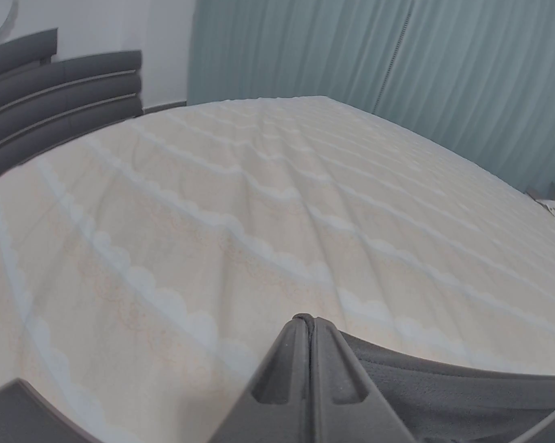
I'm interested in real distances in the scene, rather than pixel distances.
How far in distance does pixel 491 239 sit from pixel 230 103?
2.140 feet

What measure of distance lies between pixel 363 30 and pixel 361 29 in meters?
0.01

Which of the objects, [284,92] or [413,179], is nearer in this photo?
[413,179]

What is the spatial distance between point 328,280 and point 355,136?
1.446ft

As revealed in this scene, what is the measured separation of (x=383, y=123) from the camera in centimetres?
75.9

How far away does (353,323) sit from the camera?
0.13 meters

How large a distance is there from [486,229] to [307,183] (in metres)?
0.34

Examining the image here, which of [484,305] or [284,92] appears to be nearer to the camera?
[484,305]

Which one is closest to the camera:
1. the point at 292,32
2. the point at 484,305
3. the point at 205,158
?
the point at 484,305

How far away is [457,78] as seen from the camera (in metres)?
0.78

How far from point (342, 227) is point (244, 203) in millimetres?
100

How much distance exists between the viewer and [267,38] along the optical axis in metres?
1.23

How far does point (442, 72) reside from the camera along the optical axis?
2.670ft

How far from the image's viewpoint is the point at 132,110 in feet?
4.75

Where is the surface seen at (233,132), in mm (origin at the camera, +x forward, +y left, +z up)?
(355, 82, 158)

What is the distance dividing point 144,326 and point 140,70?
6.472 feet

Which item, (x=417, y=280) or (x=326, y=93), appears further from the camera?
(x=326, y=93)

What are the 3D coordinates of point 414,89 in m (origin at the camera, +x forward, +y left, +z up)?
(0.952, -0.804, 0.803)

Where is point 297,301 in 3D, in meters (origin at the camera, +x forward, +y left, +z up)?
(0.138, -0.013, -0.055)

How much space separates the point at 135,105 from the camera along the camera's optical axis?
1.44 meters

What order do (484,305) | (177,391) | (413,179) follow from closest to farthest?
1. (177,391)
2. (484,305)
3. (413,179)

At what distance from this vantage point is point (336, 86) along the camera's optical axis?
1.19 metres

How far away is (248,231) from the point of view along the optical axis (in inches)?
7.05
